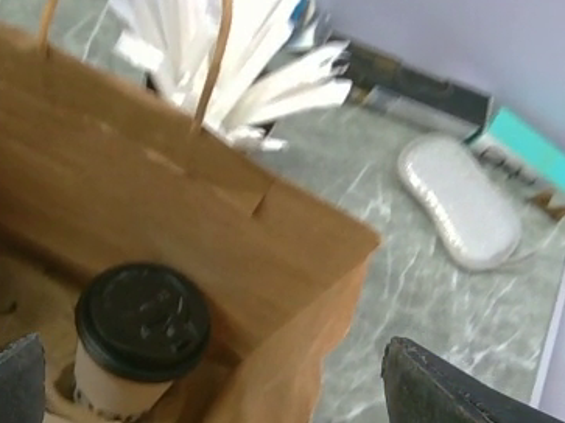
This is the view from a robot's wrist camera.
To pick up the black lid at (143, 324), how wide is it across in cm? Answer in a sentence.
That'd be about 8.5 cm.
